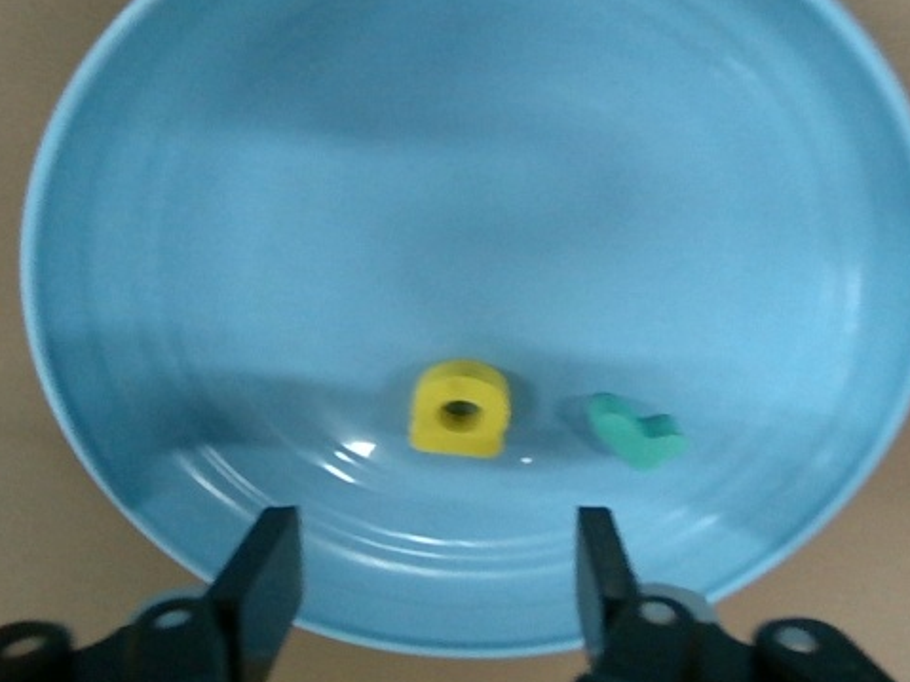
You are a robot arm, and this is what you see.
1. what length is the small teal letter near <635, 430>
2.8 cm
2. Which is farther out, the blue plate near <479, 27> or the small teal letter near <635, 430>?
The small teal letter
